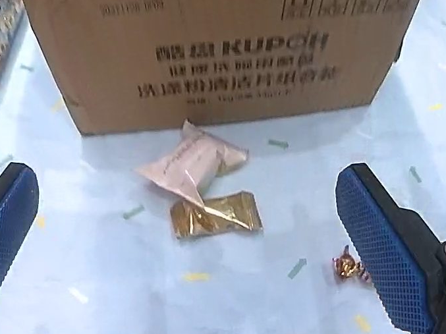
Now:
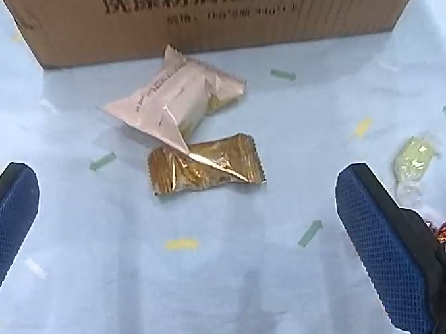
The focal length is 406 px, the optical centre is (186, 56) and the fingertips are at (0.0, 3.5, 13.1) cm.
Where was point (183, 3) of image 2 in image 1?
[200, 90]
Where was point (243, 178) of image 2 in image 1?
[245, 225]
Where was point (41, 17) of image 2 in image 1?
[85, 97]
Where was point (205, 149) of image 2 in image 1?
[216, 203]
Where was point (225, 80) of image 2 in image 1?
[232, 150]
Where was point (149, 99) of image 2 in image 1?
[174, 165]
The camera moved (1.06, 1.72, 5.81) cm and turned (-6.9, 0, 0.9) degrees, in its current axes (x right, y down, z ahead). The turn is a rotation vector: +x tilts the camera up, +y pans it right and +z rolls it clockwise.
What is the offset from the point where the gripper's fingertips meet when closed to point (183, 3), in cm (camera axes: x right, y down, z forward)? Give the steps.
Same point in image 1: (200, 90)
Lens distortion: small
Corrected for the turn = (200, 90) rotated by (6.9, 0, -0.9) degrees = (200, 41)
Parallax in y = 41 - 3 = 38 px
Pixels from centre = 41 - 56 = -15 px
Depth = (focal length * move down - pixels from centre * move ahead) / parallax = (406 * 1.72 - (-15) * 5.81) / 38 = (698.32 - (-87.15)) / 38 = 785.47 / 38 = 20.7 cm
Right of the camera = (x - centre x) * depth / focal length = (183 - 186) * 20.7 / 406 = -0.2 cm
Down from the camera = (y - centre y) * depth / focal length = (3 - 56) * 20.7 / 406 = -2.7 cm
From the fingertips = (right, down, depth) - fingertips = (-0.2, -2.7, 20.7) - (0.0, 3.5, 13.1) = (-0.2, -6.2, 7.6) cm
Would closing now pinch that exact spot? no
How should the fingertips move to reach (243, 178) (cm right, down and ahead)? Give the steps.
Same point in image 1: (245, 225)
Lens distortion: too large to triangulate
Depth by eye ~ 19.1 cm
Right of the camera ~ 2.8 cm
Down from the camera ~ 6.0 cm
From the fingertips = (right, down, depth) - fingertips = (2.8, 6.0, 19.1) - (0.0, 3.5, 13.1) = (2.8, 2.5, 6.0) cm
Would closing now pinch that exact spot? no
